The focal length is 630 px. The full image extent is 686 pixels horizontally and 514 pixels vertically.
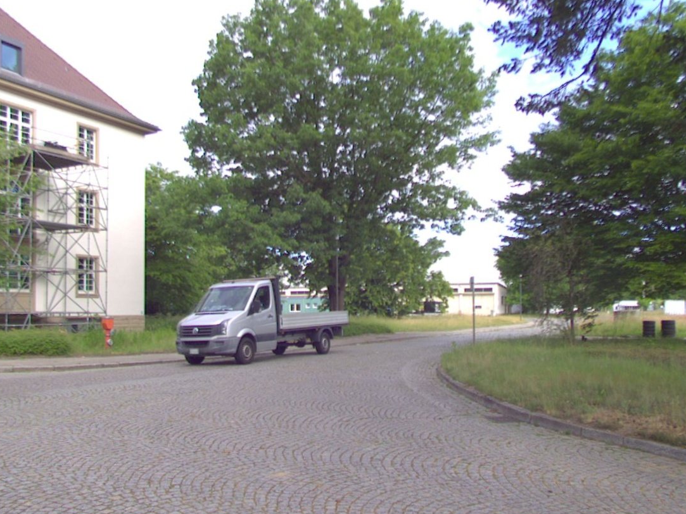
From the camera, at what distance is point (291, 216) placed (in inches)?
1152

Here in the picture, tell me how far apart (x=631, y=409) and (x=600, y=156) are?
44.5 ft

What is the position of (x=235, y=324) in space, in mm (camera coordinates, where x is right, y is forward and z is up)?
(-2851, 16585, -1739)

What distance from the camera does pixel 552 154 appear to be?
77.0 ft

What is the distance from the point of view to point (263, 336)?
17.3 meters

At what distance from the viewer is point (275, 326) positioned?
1785cm

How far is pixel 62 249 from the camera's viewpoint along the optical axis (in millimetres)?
32299

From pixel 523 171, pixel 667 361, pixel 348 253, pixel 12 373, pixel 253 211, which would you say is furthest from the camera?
pixel 348 253

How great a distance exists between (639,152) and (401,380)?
12.1m

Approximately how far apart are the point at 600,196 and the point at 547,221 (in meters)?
2.33

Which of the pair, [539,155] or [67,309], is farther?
[67,309]

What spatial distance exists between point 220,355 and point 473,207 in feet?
66.0

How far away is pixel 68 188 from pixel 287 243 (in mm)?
12816

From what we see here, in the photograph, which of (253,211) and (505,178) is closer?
(505,178)

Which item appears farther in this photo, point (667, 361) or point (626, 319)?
point (626, 319)

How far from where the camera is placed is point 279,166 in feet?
113

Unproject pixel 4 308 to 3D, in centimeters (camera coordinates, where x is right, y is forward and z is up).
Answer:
(-1606, 2923, -238)

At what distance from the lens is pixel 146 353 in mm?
20652

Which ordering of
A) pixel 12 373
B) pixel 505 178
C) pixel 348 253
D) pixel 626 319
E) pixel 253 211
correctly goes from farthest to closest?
pixel 626 319 → pixel 348 253 → pixel 253 211 → pixel 505 178 → pixel 12 373

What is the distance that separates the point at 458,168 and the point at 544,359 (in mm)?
22363

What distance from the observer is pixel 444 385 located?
46.9 feet

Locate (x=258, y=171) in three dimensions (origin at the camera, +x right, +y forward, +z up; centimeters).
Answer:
(-414, 3095, 403)

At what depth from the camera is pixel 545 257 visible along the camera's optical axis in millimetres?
20444
